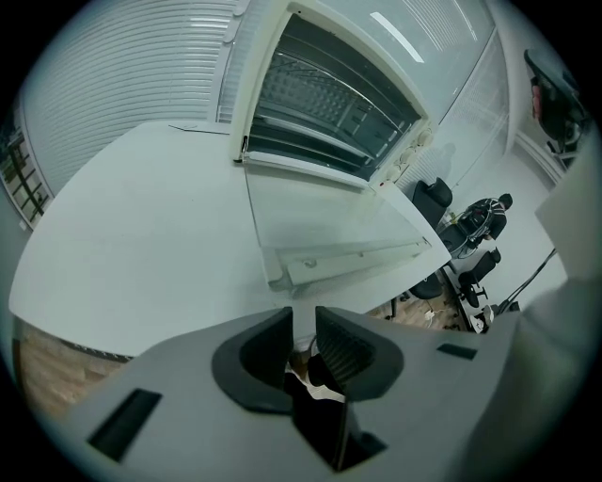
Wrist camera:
Tell me how far into the scene the surface at x=245, y=225 sits, measured from the camera. Measure in cm.
=> 17.1 centimeters
Farther one, the surface at x=182, y=289 or the surface at x=207, y=263?
=> The surface at x=207, y=263
What is the depth separation between the surface at x=229, y=304 and the surface at x=334, y=162, the farther of the two in cm?
=> 21.6 centimeters
Distance from camera to the surface at x=261, y=239: does it exceed 20 centimeters?
=> No
does the surface at x=398, y=168 sit further than 70 centimeters away from the lens
=> No
The surface at x=182, y=289 to the surface at x=229, y=304, how far in cm?
=> 4.7 centimeters
